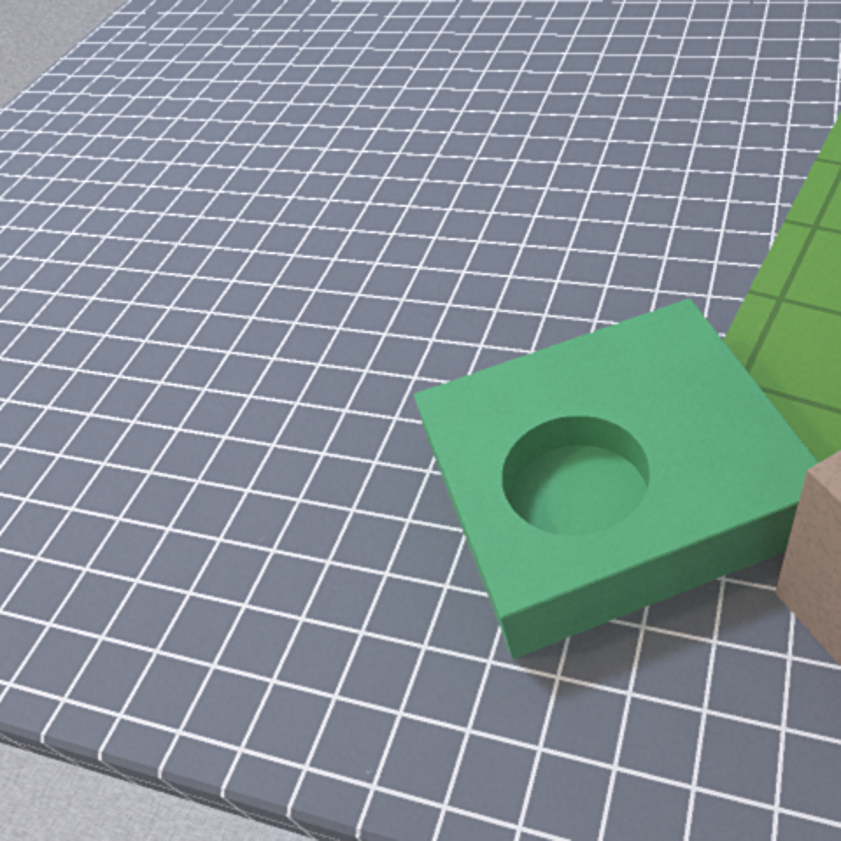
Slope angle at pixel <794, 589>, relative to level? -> approx. 90 deg
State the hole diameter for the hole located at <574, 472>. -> approx. 4.7 cm
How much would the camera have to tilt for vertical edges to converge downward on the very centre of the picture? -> approx. 42 deg
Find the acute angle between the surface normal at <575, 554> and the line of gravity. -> approx. 0 deg
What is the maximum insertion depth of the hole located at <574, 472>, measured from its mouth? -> approx. 1.6 cm
